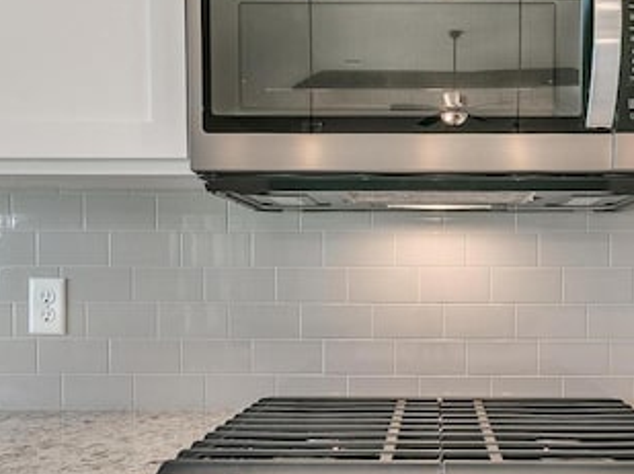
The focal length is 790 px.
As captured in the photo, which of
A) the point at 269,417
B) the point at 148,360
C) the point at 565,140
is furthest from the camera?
the point at 148,360

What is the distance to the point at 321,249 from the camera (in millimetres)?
1600

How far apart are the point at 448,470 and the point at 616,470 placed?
0.76 feet

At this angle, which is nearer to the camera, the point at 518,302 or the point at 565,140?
the point at 565,140

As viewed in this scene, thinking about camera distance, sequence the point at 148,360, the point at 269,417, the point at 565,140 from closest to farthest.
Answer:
the point at 565,140 → the point at 269,417 → the point at 148,360

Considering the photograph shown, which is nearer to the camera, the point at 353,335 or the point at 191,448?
the point at 191,448

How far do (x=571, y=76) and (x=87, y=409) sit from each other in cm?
113

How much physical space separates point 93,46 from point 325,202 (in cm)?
47

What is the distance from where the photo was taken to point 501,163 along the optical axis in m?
1.18

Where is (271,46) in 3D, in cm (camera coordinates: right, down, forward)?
(-6, -29, 123)

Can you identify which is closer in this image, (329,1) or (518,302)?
(329,1)

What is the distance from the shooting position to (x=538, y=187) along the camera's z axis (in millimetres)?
1253

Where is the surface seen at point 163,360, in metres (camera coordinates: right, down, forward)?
(-0.31, 0.25, 1.63)

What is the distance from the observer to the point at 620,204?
1.45m

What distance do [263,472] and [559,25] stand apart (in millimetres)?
778

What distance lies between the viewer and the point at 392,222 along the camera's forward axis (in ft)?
5.19

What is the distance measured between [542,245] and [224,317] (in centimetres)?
66

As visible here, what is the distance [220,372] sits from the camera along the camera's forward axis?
162 centimetres

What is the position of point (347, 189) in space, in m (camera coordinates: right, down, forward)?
(0.05, -0.08, 1.29)

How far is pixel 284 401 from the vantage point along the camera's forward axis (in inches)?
60.9

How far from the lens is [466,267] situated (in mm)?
1558

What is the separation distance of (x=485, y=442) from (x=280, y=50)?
671 millimetres

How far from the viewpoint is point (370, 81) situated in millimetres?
1211
